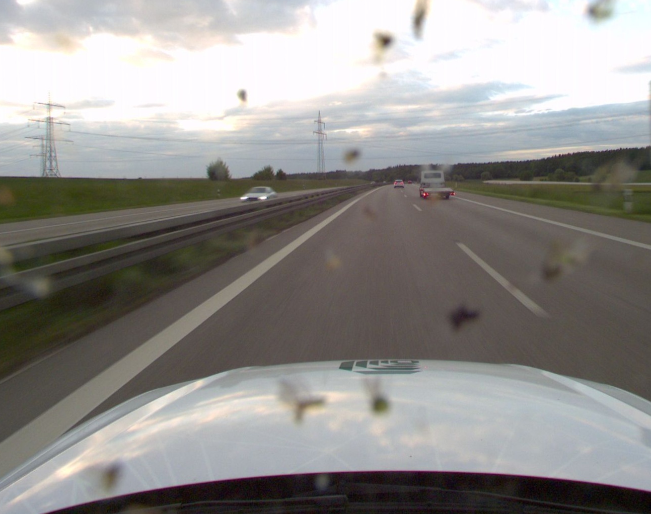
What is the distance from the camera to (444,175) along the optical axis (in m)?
37.8

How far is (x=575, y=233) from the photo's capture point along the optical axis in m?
12.7

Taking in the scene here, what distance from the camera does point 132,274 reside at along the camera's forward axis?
8059mm

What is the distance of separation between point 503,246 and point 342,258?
3.73 metres

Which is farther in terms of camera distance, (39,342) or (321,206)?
(321,206)

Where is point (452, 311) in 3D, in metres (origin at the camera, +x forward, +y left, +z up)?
(5.66, -1.48, -0.60)

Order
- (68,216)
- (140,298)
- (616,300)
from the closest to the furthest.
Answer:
1. (616,300)
2. (140,298)
3. (68,216)

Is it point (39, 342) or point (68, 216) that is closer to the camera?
point (39, 342)

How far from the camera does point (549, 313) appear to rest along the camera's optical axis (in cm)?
548

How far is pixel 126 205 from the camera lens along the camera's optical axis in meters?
40.7

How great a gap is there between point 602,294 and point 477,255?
139 inches

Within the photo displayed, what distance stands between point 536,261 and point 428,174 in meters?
30.3

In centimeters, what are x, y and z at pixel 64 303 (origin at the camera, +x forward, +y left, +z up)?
(652, 316, -51)

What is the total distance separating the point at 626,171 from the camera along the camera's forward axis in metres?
17.4

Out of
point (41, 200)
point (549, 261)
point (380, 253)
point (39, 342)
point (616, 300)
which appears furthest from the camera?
point (41, 200)

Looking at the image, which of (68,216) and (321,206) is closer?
(321,206)

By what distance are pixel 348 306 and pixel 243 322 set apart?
127 cm

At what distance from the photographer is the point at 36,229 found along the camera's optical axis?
22.5m

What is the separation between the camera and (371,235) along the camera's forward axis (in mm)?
13365

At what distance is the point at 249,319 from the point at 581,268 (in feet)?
18.6

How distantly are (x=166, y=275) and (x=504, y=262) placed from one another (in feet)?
19.0

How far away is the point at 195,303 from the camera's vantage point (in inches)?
257

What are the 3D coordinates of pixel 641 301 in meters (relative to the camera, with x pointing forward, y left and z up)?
(5.75, -3.85, -0.54)
